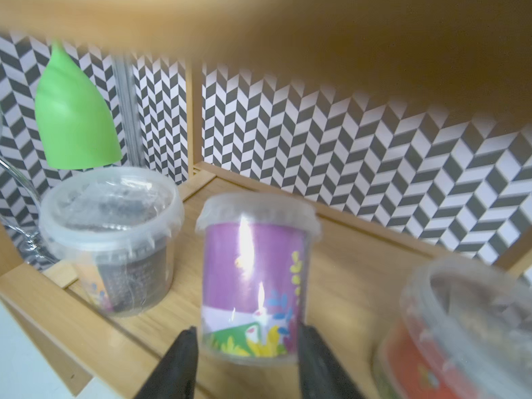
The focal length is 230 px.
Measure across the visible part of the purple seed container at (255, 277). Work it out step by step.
Actual span ≈ 4.7 cm
Edges: (203, 272), (306, 285)
Span in the image = √((306 - 203)² + (285 - 272)²) = 104 px
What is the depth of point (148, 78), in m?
0.502
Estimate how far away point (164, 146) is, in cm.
57.6
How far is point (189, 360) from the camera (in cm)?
7.9
